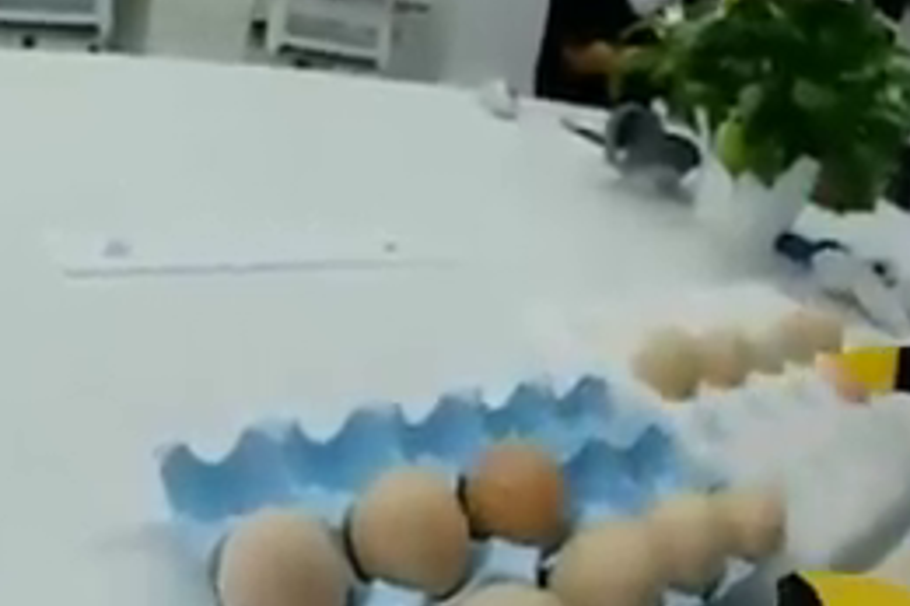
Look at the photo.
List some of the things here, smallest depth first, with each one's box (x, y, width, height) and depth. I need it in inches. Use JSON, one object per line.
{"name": "brown egg", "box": [350, 466, 122, 129], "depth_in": 9.0}
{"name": "brown egg", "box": [644, 490, 98, 105], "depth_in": 9.6}
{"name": "brown egg", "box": [462, 441, 105, 109], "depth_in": 10.1}
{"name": "brown egg", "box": [718, 487, 70, 73], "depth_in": 10.4}
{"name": "brown egg", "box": [630, 326, 74, 77], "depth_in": 15.0}
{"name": "brown egg", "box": [696, 333, 56, 56], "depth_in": 15.8}
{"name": "brown egg", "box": [774, 308, 70, 56], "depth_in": 18.3}

